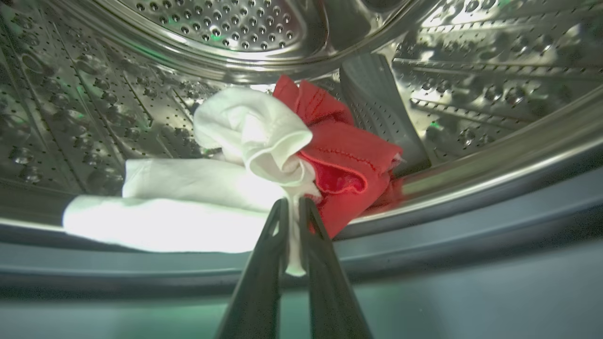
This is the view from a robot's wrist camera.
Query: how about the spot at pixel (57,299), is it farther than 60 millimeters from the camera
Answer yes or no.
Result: yes
